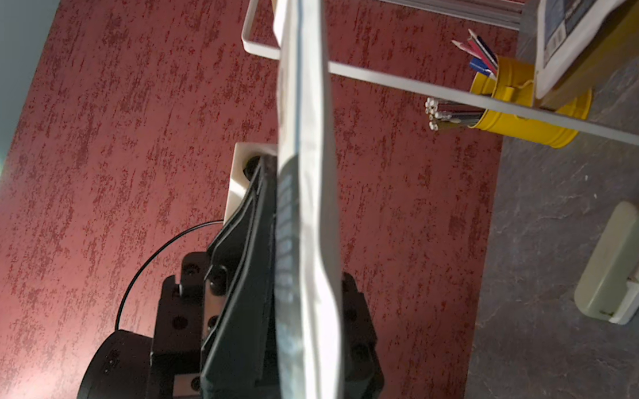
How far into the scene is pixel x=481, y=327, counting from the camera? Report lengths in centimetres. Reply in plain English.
The distance between the lens and pixel x=481, y=327 is 63.5 cm.

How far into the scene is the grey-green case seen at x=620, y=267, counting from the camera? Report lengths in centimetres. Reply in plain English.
The distance between the lens and the grey-green case seen at x=620, y=267 is 33.1 cm.

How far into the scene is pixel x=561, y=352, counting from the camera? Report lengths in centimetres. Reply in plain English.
The distance between the lens and pixel x=561, y=352 is 43.2 cm.

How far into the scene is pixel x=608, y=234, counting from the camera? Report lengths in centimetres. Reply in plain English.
The distance between the lens and pixel x=608, y=234 is 34.2 cm.

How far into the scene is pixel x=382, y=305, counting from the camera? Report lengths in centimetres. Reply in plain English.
The distance between the lens and pixel x=382, y=305 is 73.0 cm.

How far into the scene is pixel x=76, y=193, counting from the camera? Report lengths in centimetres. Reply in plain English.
The distance between the lens and pixel x=76, y=193 is 74.9 cm.

